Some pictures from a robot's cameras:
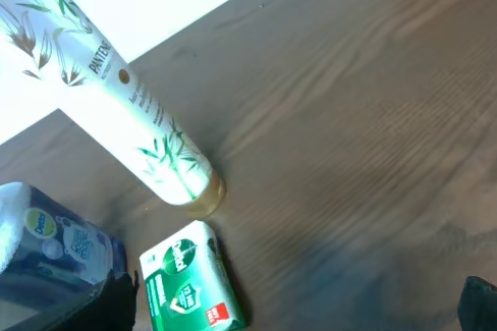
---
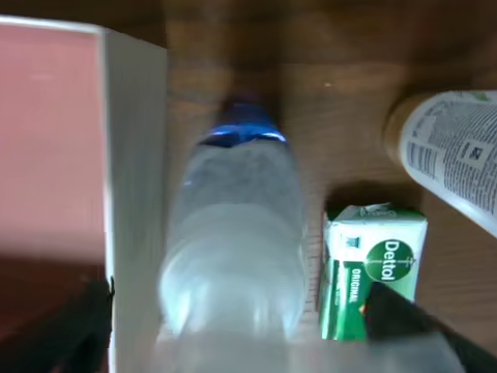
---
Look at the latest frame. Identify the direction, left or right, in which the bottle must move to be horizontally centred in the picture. left
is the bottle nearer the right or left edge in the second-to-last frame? left
